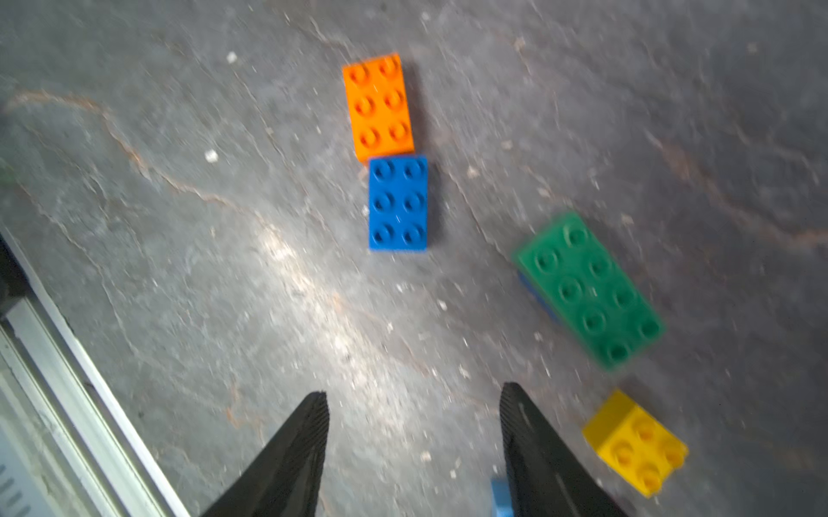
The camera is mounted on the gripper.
3 inches of clearance, enough for the orange brick located at <375, 87>? Answer yes or no.
Answer: Yes.
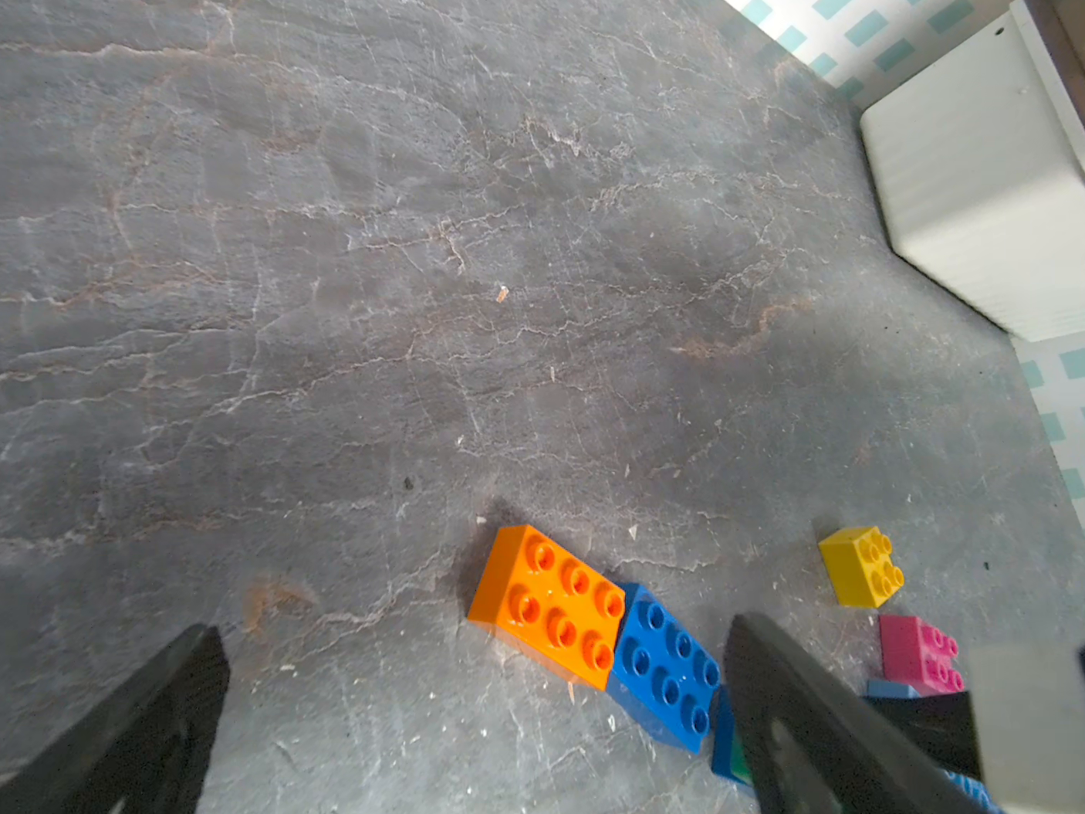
3 inches of clearance, enough for the yellow brick located at <866, 574>? Answer yes or no.
Answer: Yes.
